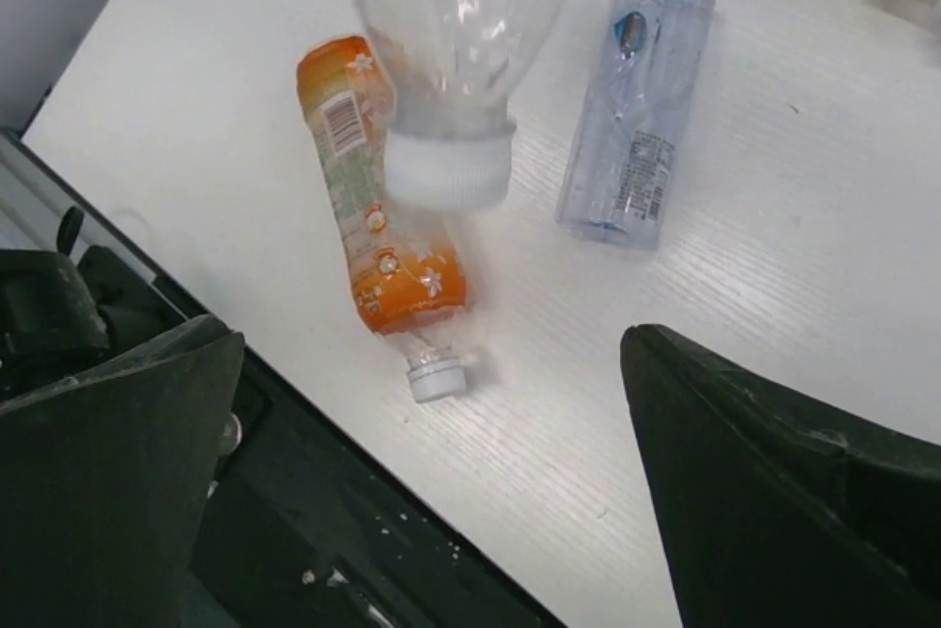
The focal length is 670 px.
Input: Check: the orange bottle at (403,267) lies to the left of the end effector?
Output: yep
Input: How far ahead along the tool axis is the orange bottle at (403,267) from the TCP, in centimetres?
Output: 14
